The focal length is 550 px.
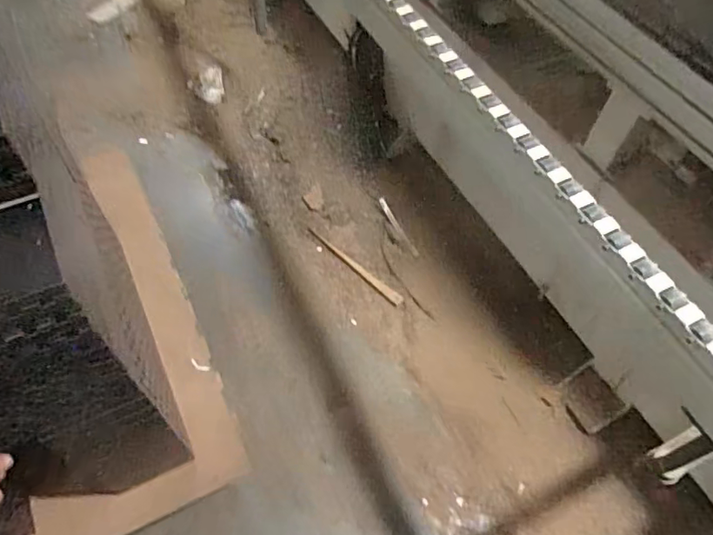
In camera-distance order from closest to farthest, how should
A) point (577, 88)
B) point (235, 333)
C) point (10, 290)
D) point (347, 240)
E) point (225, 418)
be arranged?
point (10, 290), point (577, 88), point (225, 418), point (235, 333), point (347, 240)

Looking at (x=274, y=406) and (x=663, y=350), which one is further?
(x=274, y=406)

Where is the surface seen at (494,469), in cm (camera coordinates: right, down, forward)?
(36.4, 53.4, 146.0)

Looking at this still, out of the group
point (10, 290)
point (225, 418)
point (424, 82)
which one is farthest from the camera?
point (225, 418)

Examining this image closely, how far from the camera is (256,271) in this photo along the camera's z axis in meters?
1.826

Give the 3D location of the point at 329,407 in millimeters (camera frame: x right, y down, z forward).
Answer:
(-75, 399, 1568)

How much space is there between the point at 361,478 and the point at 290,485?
18.4 centimetres

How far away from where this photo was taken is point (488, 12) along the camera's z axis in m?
1.526

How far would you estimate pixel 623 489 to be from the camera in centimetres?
141.4

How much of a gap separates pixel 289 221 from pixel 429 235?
1.600 feet

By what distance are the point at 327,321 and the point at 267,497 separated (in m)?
0.551

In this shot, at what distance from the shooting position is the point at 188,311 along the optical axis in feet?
5.242

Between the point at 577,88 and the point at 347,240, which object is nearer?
the point at 577,88

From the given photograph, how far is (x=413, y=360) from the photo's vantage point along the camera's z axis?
1.648 metres

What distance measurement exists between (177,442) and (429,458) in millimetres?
663

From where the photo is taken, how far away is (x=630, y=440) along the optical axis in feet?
4.740

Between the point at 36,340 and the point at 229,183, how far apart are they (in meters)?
1.350

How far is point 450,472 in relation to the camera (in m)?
1.451

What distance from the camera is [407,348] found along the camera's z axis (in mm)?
1674

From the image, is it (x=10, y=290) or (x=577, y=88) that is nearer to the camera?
(x=10, y=290)

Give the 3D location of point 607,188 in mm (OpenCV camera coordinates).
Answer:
(585, -183, 1288)

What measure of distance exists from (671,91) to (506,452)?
0.961 meters

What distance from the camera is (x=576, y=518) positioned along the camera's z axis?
54.88 inches
